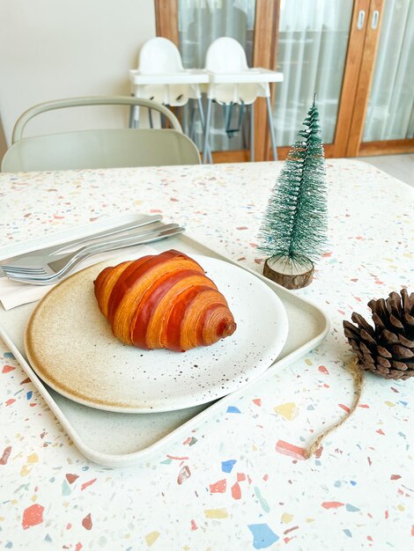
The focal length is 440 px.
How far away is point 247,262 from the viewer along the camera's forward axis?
24.0 inches

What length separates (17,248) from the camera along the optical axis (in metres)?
0.63

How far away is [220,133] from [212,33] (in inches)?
23.4

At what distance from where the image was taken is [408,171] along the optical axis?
10.4 feet

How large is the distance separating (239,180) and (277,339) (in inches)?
23.1

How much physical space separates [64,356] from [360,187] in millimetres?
735

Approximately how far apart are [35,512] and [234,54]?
9.15 feet

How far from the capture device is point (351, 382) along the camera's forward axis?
399 millimetres

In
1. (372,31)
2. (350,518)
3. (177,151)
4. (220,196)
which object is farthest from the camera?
(372,31)

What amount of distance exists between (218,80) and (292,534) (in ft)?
7.76

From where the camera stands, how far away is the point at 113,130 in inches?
45.9

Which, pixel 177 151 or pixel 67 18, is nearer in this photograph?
pixel 177 151

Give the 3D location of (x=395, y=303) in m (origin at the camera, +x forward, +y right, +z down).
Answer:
(0.39, 0.17, 0.02)

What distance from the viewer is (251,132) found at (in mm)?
2879

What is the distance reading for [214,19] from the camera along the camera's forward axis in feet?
8.61

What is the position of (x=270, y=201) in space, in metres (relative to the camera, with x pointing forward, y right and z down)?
(0.52, 0.08, -0.09)

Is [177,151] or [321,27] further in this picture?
[321,27]

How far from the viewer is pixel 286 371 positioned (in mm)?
412

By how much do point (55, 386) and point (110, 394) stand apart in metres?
0.05

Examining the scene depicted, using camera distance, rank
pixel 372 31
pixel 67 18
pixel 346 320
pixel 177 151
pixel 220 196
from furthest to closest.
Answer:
1. pixel 372 31
2. pixel 67 18
3. pixel 177 151
4. pixel 220 196
5. pixel 346 320

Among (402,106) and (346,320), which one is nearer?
(346,320)

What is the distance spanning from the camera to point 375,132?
337 centimetres

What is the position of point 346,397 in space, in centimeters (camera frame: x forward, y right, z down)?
(38, 12, 11)
